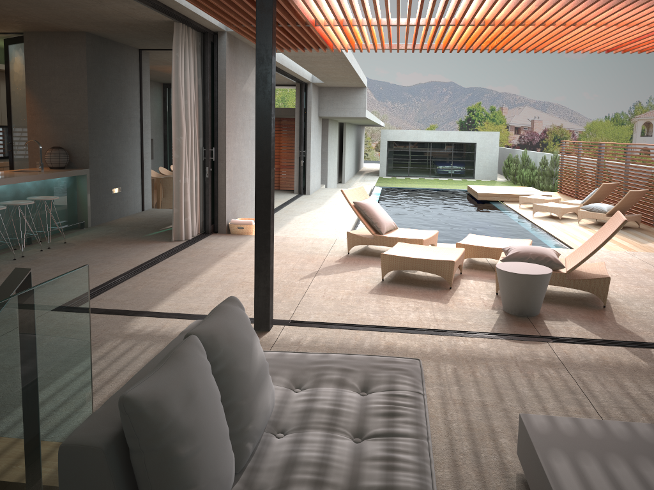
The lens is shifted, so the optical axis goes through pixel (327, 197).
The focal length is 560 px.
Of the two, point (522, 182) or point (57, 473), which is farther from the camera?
point (522, 182)

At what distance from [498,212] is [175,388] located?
43.2 ft

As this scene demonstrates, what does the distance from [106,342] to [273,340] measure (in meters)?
1.19

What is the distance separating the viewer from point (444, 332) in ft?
14.5

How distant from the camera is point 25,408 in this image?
1.91 m

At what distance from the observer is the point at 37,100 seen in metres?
8.62

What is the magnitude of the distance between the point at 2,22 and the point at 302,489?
26.7 feet

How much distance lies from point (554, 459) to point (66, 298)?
6.59ft

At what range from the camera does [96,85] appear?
877 centimetres

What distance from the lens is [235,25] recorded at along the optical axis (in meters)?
6.61

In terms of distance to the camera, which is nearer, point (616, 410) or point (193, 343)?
point (193, 343)

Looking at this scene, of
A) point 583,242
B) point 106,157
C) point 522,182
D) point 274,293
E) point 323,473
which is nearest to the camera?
point 323,473

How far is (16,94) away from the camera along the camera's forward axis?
30.0ft

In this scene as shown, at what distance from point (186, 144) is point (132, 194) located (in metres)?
2.89

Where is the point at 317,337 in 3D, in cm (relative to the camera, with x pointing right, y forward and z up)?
(-7, 423, -105)

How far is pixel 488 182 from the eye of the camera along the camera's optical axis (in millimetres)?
30639

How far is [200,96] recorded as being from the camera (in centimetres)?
822

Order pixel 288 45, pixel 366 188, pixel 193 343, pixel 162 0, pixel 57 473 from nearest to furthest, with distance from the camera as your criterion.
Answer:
1. pixel 193 343
2. pixel 57 473
3. pixel 162 0
4. pixel 288 45
5. pixel 366 188

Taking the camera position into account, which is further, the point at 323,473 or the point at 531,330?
the point at 531,330

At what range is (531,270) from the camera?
4915mm

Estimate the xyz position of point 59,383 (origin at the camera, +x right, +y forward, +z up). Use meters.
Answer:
(-1.00, 2.10, -0.69)

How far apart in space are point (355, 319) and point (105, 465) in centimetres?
343

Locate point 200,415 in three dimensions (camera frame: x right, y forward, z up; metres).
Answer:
(-0.35, 1.56, -0.60)
